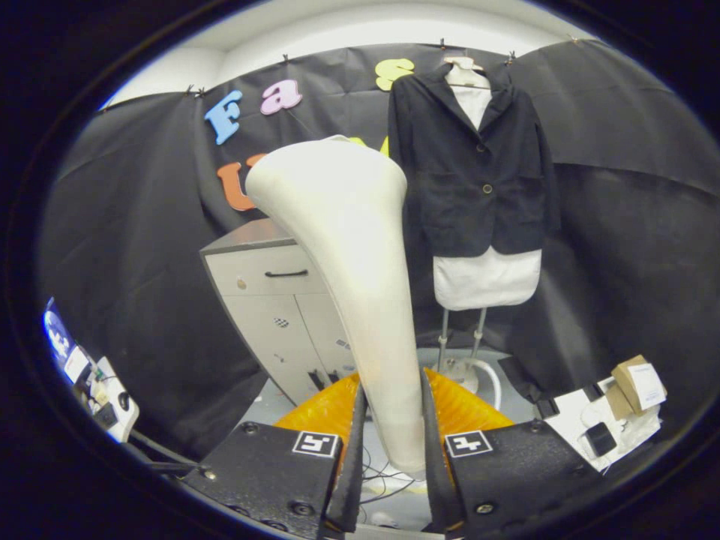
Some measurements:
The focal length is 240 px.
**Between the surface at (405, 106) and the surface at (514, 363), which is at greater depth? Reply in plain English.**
Of the surface at (405, 106) and the surface at (514, 363), the more distant from the viewpoint is the surface at (514, 363).

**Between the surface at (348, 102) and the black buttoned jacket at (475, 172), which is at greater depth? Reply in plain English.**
Of the surface at (348, 102) and the black buttoned jacket at (475, 172), the more distant from the viewpoint is the surface at (348, 102).

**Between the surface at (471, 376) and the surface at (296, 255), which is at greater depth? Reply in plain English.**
Of the surface at (471, 376) and the surface at (296, 255), the more distant from the viewpoint is the surface at (471, 376).

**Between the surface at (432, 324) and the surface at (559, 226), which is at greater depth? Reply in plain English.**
Of the surface at (432, 324) and the surface at (559, 226), the more distant from the viewpoint is the surface at (432, 324).

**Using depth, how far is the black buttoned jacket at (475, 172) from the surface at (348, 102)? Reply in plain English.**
The surface at (348, 102) lies at a distance from the black buttoned jacket at (475, 172) of about 74.7 centimeters.

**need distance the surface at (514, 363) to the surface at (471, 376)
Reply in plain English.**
The Euclidean distance from the surface at (514, 363) to the surface at (471, 376) measures 34.2 centimeters.

